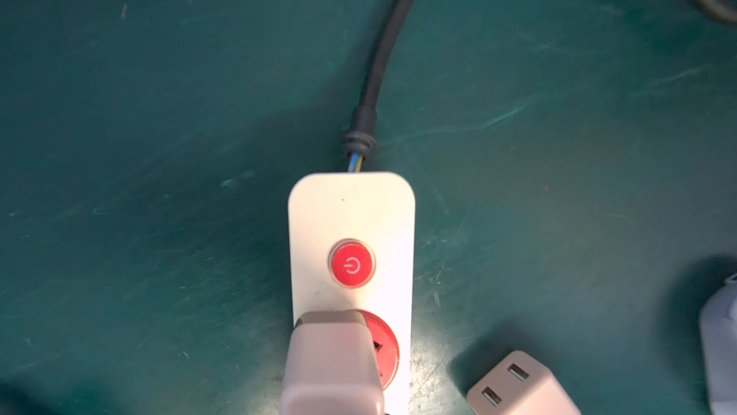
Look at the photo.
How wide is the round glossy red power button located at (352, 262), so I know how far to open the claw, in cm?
1.4
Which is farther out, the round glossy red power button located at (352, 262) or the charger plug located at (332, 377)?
round glossy red power button
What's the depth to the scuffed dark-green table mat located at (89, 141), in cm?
12.0
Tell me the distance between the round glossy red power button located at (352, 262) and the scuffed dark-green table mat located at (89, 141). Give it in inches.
4.4
